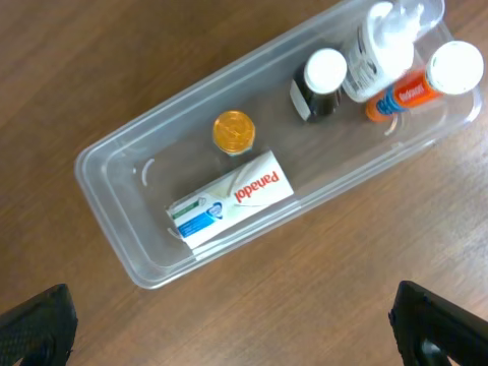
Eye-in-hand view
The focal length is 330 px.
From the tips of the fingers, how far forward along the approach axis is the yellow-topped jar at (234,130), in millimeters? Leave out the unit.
231
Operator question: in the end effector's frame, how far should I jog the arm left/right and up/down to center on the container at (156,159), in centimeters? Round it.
9 left and 7 down
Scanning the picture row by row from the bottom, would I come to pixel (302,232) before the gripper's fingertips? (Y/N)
N
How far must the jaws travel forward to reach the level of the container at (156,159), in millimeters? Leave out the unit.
275
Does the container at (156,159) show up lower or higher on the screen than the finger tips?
higher
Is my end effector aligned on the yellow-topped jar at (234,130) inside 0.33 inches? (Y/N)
N
